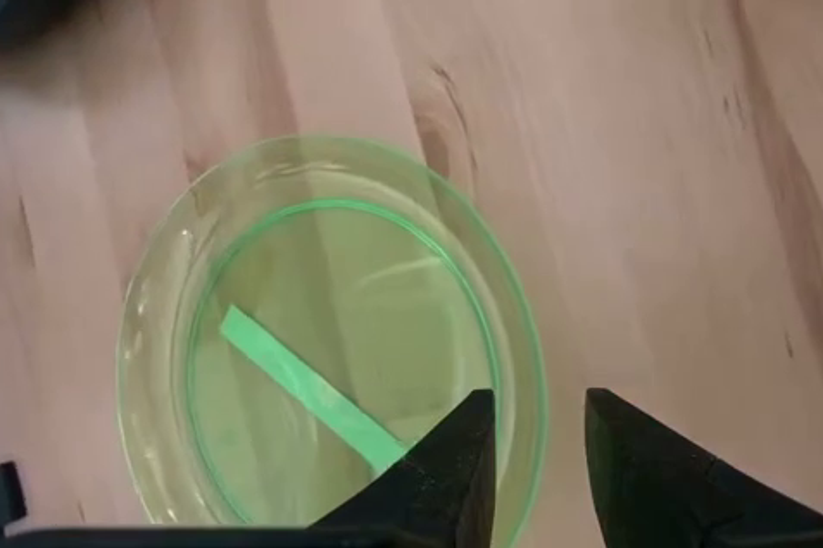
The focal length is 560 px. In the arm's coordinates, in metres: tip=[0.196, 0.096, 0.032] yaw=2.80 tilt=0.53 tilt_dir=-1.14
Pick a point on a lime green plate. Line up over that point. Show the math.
Lime green plate: pixel (326, 328)
Going straight down, the gripper lands at: (596, 386)
Error right in the image ≈ -0.086 m
Error up in the image ≈ 0.014 m
Image right, in the arm's axes = (cos(yaw), sin(yaw)) = (cos(2.80), sin(2.80)) = (-0.942, 0.335)
Image up, in the arm's axes = (-sin(yaw), cos(yaw)) = (-0.335, -0.942)
Move = error right × image right + error up × image up = -0.086 × (-0.942, 0.335) + 0.014 × (-0.335, -0.942) = (0.076, -0.042) m
New position = tip + move = (0.196, 0.096) + (0.076, -0.042) = (0.272, 0.054) m
Length of the move = √(0.076² + (-0.042)²) = 0.087 m
Already lined up (within 0.02 m)? 0.087 ≥ 0.02, so no
